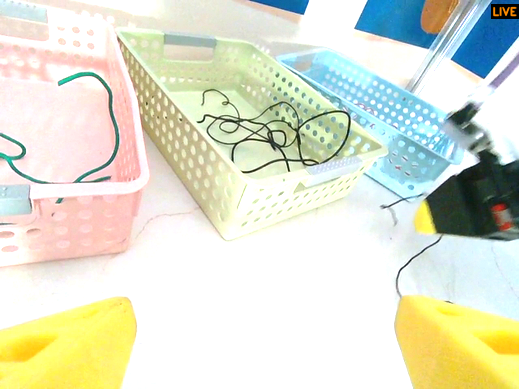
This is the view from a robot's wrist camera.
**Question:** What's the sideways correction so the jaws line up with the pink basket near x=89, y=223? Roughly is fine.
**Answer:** 12 centimeters to the left

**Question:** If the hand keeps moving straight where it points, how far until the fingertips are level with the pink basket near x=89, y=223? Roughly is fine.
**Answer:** 11 centimeters

